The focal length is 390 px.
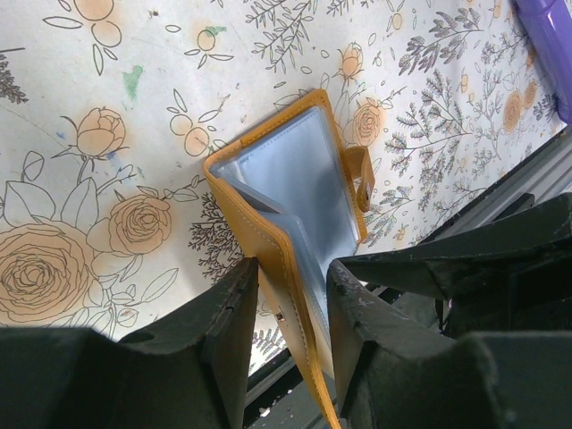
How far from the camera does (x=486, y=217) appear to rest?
370mm

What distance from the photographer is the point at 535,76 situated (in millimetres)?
384

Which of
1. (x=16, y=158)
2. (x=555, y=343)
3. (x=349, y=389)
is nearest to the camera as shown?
(x=555, y=343)

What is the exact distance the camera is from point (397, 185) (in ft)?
0.896

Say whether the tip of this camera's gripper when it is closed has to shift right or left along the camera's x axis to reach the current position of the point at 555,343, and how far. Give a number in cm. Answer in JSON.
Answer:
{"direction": "right", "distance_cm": 2.2}

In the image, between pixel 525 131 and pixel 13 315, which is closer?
pixel 13 315

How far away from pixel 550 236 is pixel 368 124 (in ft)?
0.400

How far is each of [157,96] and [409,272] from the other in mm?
146

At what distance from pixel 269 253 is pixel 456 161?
246 mm

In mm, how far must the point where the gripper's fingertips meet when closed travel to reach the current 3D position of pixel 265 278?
14

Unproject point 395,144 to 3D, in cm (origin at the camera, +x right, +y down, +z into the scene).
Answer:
(7.5, -4.8, 26.1)

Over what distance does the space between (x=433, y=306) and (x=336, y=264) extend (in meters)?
0.259

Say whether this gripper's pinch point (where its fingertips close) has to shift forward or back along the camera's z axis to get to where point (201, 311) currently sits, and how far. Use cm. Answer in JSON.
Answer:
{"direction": "back", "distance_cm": 5.9}

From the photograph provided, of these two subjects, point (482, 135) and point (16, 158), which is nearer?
point (16, 158)

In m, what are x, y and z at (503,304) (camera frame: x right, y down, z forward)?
(0.106, 0.044, 0.183)

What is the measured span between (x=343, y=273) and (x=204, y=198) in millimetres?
83

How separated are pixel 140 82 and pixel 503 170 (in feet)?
1.214

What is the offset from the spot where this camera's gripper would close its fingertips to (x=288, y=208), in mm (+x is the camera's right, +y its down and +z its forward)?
(0, -23, 44)

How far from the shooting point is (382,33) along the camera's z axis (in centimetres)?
22.7

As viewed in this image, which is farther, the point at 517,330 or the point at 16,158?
the point at 517,330

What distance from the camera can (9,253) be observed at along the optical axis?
0.442 ft

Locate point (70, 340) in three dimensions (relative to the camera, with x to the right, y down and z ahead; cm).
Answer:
(-1.9, 1.1, 3.3)

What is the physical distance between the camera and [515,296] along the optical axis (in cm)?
17.9

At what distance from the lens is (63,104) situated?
0.134 meters

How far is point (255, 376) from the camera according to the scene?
9.17 inches

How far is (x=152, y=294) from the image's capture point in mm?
173

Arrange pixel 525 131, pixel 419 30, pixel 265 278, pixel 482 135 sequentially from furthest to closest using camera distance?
1. pixel 525 131
2. pixel 482 135
3. pixel 419 30
4. pixel 265 278
